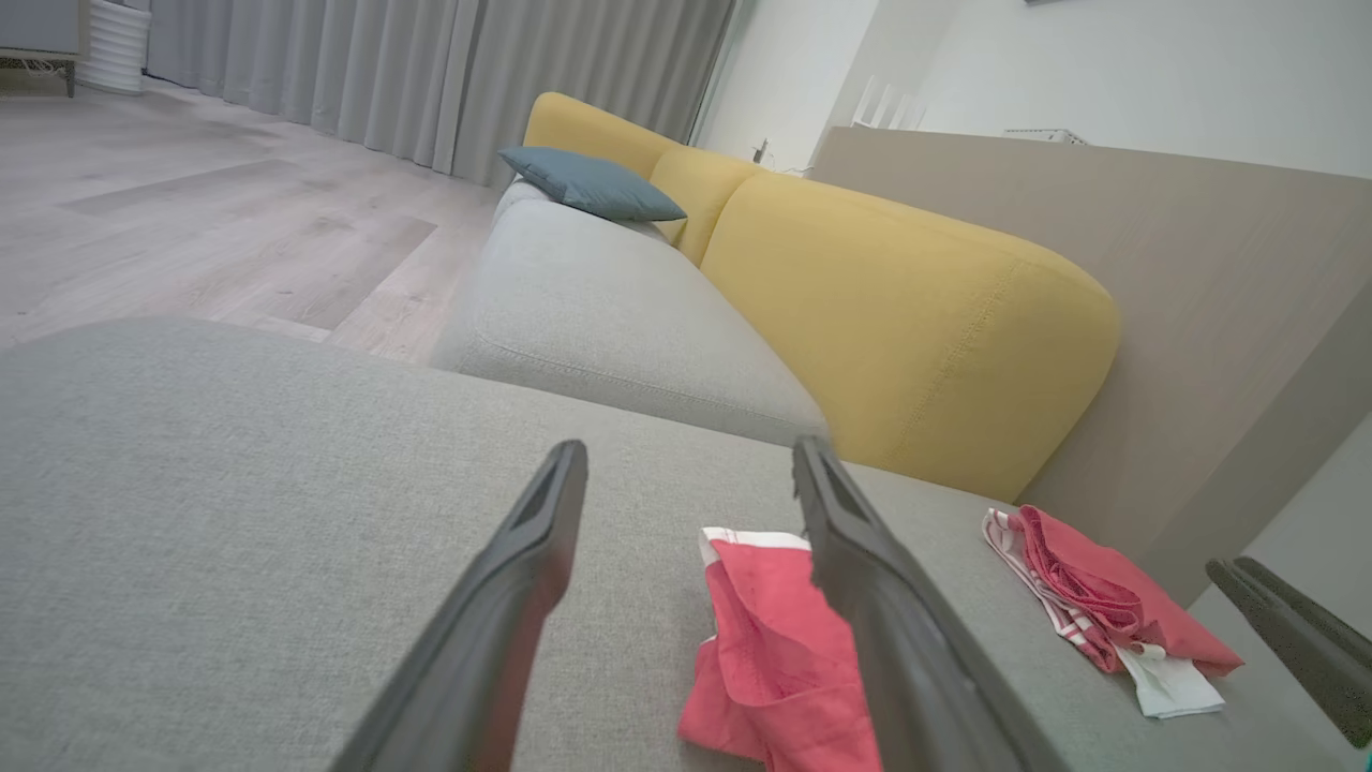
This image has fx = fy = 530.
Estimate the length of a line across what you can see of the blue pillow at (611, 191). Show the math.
Physical span ≈ 67.0 cm
Edges: (498, 153), (686, 216)
Span in the image = sqrt((686 - 498)^2 + (216 - 153)^2) = 198 px
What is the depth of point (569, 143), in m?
2.62
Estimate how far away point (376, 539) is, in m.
0.25
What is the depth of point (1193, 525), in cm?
68.7
